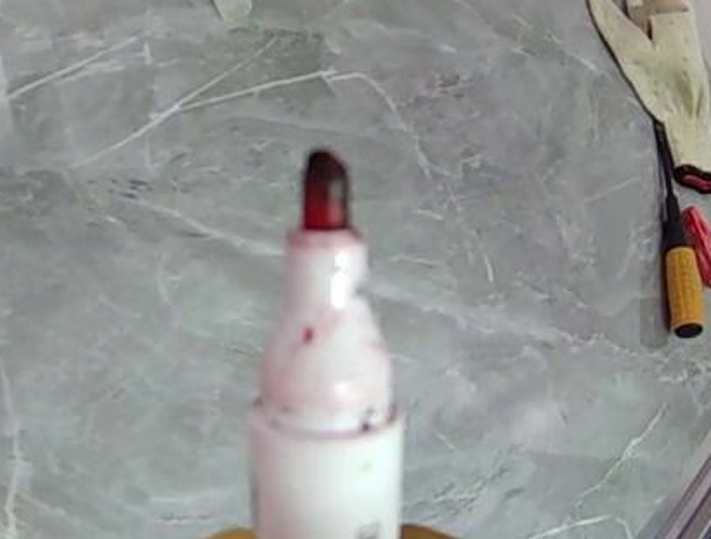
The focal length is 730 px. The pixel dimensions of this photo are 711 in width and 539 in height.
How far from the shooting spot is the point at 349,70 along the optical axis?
344 mm

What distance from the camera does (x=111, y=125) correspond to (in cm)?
27.4

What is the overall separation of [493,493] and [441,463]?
0.106 ft

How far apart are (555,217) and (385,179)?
0.110m

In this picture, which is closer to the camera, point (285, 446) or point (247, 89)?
point (285, 446)

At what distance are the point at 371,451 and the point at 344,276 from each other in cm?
1.6

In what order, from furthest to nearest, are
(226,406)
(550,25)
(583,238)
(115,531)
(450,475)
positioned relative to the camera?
(550,25), (583,238), (450,475), (226,406), (115,531)

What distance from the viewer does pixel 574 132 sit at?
16.59 inches

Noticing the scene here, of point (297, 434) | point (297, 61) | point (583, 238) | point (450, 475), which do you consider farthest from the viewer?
point (583, 238)

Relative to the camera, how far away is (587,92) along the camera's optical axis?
0.441 m

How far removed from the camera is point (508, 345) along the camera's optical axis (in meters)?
0.346

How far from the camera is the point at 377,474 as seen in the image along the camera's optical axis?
66 mm

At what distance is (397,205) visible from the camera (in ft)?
1.099

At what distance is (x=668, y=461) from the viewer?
0.385 m

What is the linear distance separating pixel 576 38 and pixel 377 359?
44.6cm

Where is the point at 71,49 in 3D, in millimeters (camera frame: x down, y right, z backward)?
(-89, -116, -273)

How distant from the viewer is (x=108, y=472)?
0.237m

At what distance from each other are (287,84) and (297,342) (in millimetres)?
274

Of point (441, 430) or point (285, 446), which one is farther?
point (441, 430)

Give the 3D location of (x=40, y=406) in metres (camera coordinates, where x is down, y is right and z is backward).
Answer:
(0.049, -0.108, -0.232)

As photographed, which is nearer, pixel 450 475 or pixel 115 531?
pixel 115 531

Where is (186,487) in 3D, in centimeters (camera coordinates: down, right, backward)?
(8.0, -6.0, -25.0)

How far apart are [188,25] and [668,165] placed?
33.2 centimetres
